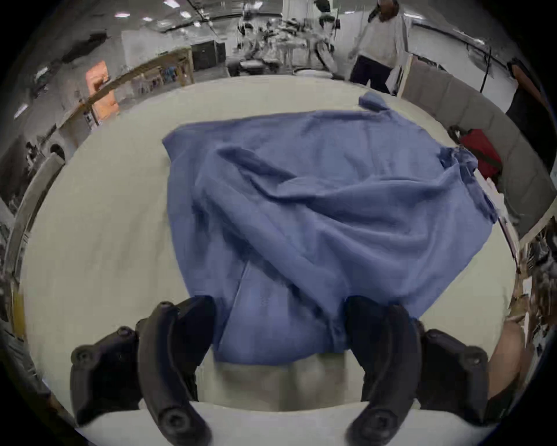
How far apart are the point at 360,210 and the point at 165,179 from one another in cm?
22.0

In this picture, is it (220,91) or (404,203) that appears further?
(220,91)

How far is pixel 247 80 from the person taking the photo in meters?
0.45

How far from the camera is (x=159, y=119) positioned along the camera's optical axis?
0.26 meters

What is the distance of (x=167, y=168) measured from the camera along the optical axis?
0.529ft

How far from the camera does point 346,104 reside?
0.32m

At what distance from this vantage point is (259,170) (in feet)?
0.64

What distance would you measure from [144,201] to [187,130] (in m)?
0.15

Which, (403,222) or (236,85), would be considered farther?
(236,85)

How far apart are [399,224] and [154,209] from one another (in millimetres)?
270

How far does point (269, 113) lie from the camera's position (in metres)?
0.24

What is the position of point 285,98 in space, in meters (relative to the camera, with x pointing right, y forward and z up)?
(0.015, 0.302, 0.282)

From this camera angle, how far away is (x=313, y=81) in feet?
1.60

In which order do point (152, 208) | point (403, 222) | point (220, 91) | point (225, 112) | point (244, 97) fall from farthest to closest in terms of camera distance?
point (220, 91)
point (244, 97)
point (225, 112)
point (403, 222)
point (152, 208)

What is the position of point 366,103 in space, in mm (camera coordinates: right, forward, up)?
(234, 323, 320)

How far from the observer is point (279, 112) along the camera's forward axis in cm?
24.7

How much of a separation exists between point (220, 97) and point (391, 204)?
43.5 cm

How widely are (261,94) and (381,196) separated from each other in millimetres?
357

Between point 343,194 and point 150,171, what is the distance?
23.4 cm

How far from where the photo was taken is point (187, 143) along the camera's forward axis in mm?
203

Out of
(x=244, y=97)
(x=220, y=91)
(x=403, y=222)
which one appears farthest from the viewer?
(x=220, y=91)

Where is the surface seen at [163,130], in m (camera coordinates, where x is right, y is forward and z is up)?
(-0.211, 0.221, 0.170)
